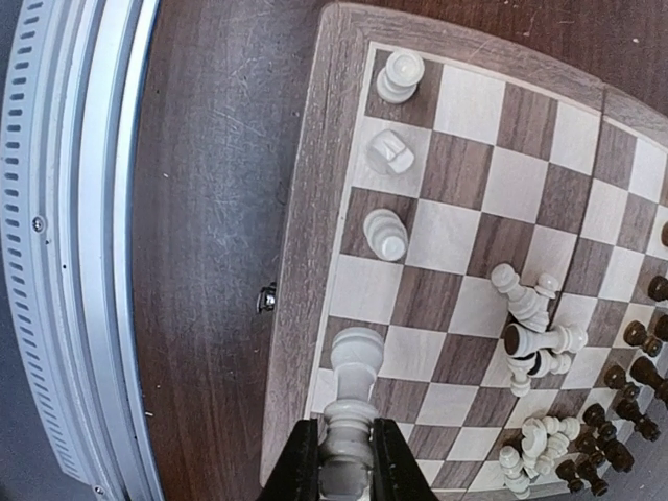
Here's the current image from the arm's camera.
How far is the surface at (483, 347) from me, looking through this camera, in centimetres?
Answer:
Roughly 16.8cm from the viewpoint.
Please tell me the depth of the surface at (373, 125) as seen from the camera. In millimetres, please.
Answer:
Somewhere near 143mm.
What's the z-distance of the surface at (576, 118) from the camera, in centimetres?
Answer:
Looks like 13.7cm.
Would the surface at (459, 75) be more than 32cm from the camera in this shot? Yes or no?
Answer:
no
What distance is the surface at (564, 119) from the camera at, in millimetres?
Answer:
Roughly 138mm.
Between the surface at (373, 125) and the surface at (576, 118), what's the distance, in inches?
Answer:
4.0in
